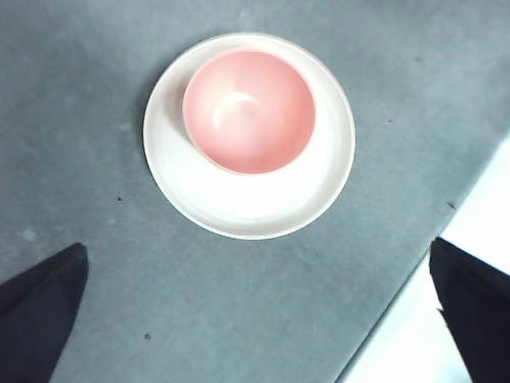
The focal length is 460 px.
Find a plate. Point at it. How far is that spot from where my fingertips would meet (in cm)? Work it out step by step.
Where the fingertips would meet: pixel (264, 253), depth ~ 12.3 cm
Plate: pixel (274, 203), depth ~ 44.3 cm
Ahead = object depth - fingertip depth = 44.3 - 12.3 = 32.0 cm
Right of the fingertips ~ 1.3 cm
Down from the fingertips ~ 2.9 cm
Distance = sqrt(ahead**2 + right**2 + down**2) = sqrt(32.0**2 + 1.3**2 + 2.9**2) = 32.2 cm
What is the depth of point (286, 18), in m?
0.503
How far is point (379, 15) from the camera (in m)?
0.522
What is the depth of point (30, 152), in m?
0.426
